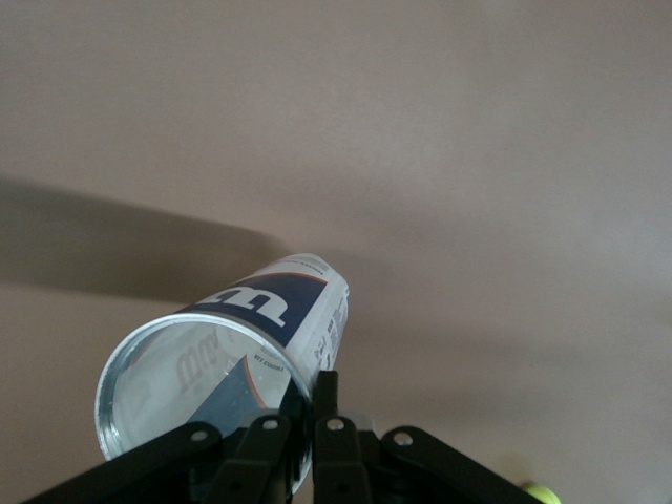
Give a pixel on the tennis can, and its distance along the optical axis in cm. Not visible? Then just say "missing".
(275, 316), 15.1 cm

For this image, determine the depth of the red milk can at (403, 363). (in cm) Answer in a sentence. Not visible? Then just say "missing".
missing

